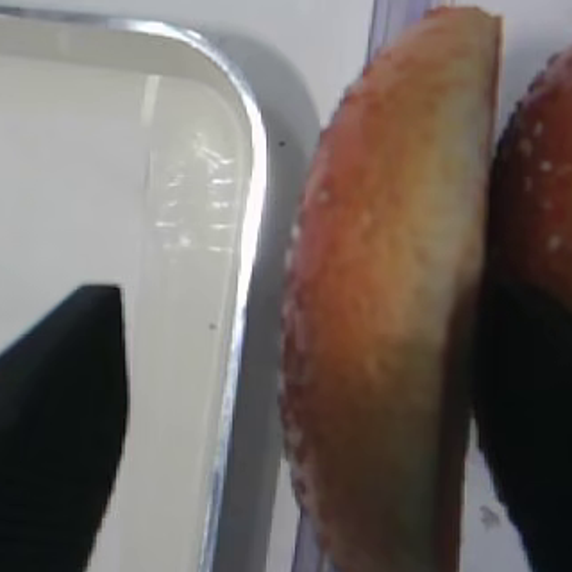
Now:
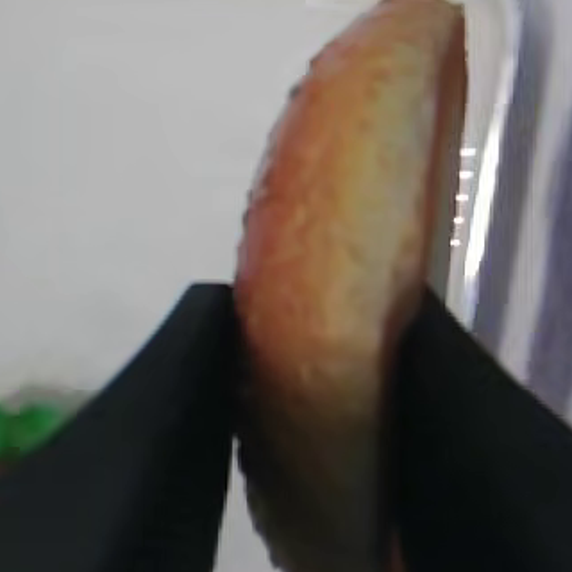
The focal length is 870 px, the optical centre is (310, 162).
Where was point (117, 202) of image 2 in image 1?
out of view
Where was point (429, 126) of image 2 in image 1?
moved
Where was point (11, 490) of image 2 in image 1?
on the gripper
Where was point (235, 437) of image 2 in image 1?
on the gripper
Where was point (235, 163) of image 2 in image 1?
out of view
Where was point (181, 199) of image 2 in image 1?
out of view
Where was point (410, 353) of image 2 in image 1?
on the gripper
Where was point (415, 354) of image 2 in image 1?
on the gripper
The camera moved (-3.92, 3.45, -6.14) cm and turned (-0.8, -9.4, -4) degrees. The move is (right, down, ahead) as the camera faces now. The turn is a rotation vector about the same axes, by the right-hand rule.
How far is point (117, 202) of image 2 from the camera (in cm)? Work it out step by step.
In image 1: out of view, so can't triangulate
Depth: about 32.6 cm
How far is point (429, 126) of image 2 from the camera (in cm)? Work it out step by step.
In image 1: it moved, so can't triangulate
Depth: about 10.2 cm
